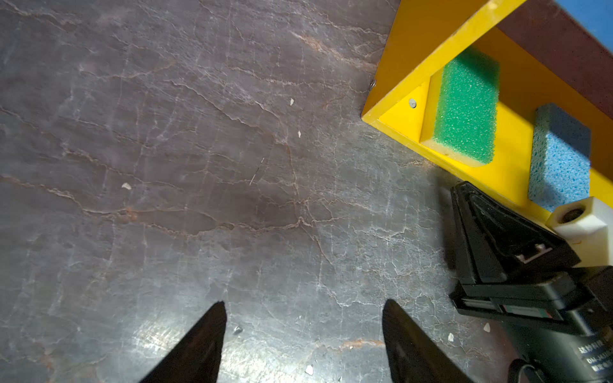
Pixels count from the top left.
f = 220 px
Tell me whether the jaws would still fall short of the light blue foam sponge at (558, 185) once pushed 10cm along their axis.
[A] No
[B] Yes
-> B
What 3D move, in the hand's own frame, puts the fingertips on the green sponge at (458, 131)?
[A] right: 14.7cm, down: 4.2cm, forward: 14.5cm
[B] left: 14.7cm, down: 4.2cm, forward: 14.5cm
[C] left: 14.7cm, up: 4.2cm, forward: 14.5cm
[D] right: 14.7cm, up: 4.2cm, forward: 14.5cm
-> D
In this wrist-cam shot, is the light blue foam sponge at (558, 185) on the left or the right side of the fingers?
[A] left
[B] right
-> B
